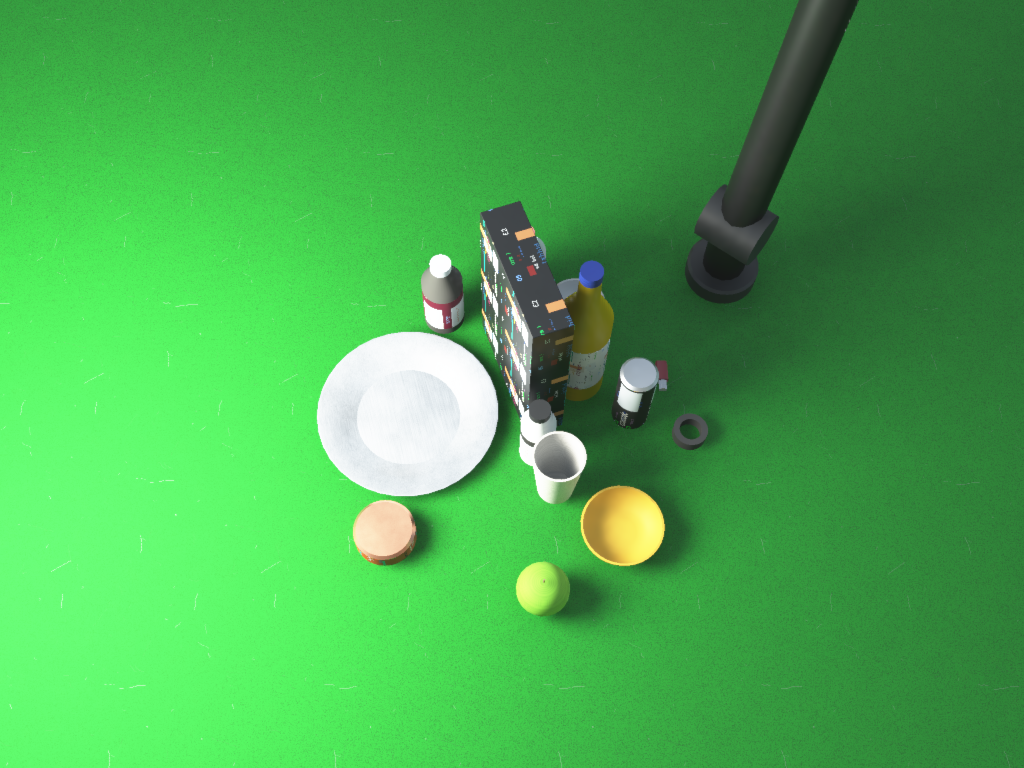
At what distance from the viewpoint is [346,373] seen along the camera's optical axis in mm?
1658

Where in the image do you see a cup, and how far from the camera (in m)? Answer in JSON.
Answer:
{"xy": [557, 464], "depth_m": 1.590}

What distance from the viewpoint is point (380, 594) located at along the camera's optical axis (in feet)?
5.023

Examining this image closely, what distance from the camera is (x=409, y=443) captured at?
1.624 metres

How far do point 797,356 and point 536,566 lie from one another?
528mm

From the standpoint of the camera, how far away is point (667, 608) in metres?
1.528

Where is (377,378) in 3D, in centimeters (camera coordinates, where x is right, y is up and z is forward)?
(-19.8, 0.8, 166.8)

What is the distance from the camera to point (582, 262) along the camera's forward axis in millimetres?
1766

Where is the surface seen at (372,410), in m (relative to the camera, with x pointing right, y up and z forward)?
(-0.203, -0.039, 1.646)

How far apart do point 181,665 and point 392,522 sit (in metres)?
0.331

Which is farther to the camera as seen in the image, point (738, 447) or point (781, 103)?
point (738, 447)

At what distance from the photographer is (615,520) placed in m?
1.577

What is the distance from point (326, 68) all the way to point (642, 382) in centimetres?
83.1

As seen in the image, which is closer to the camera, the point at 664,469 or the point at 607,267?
the point at 664,469

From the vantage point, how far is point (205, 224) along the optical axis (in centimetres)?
178.7

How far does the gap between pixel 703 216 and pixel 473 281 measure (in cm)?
36.8

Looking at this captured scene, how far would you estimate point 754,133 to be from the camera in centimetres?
146.9

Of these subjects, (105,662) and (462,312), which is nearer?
(105,662)
